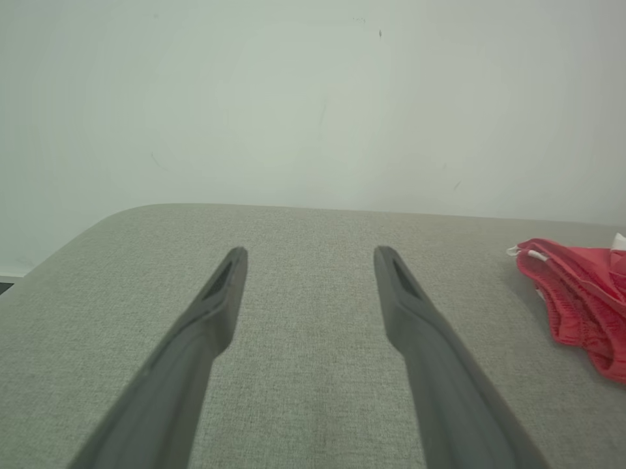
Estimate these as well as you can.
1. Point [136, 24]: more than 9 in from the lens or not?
Yes.
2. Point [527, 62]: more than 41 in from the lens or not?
No.
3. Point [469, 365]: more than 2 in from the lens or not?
Yes.
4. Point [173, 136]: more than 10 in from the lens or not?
Yes.
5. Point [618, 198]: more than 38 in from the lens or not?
No.
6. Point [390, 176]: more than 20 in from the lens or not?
Yes.
